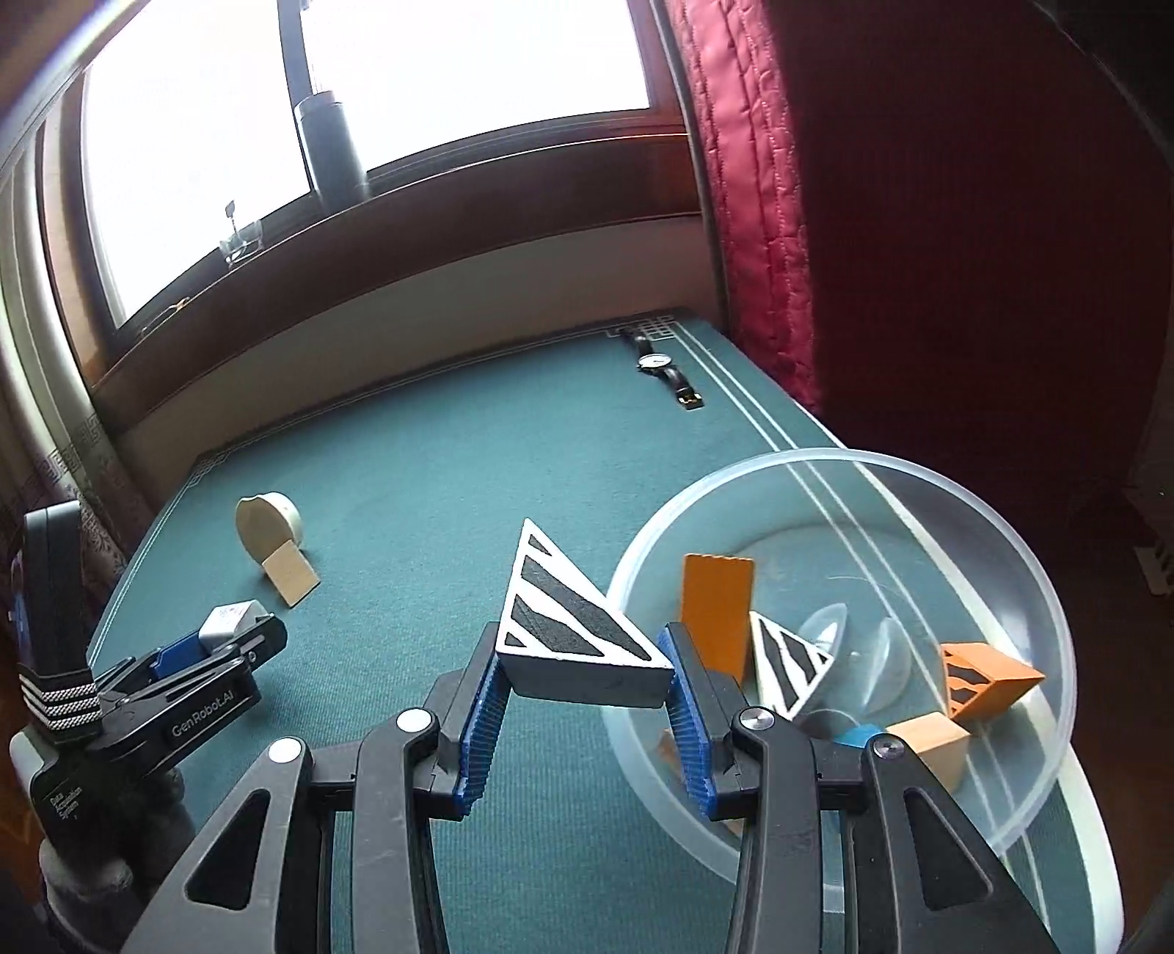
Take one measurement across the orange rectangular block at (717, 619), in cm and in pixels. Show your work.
Actual size ≈ 2.9 cm
Edges: (678, 618), (750, 621)
Size in the image = √((750 - 678)² + (621 - 618)²) = 72 px
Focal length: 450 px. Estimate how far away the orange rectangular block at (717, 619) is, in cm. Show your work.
Distance from the camera = focal length · actual size / size in the image = 450 · 2.9 / 72 = 18.1 cm
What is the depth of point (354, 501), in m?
0.34
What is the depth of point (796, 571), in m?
0.22
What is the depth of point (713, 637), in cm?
17.4
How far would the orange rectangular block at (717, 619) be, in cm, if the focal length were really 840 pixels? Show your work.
Distance from the camera = focal length · actual size / size in the image = 840 · 2.9 / 72 = 33.8 cm
